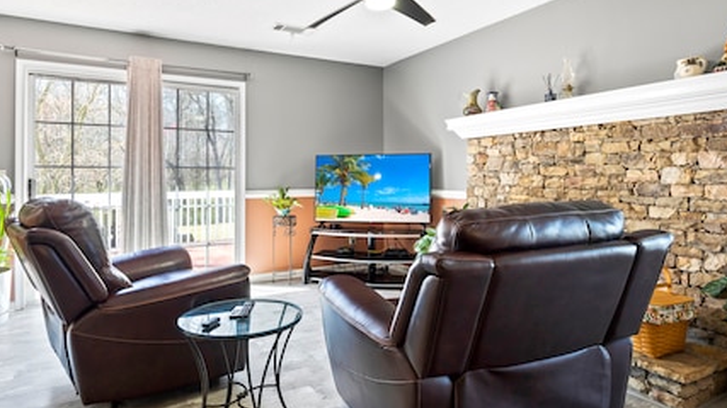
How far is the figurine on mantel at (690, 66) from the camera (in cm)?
266.9
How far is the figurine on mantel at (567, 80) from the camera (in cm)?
346.8
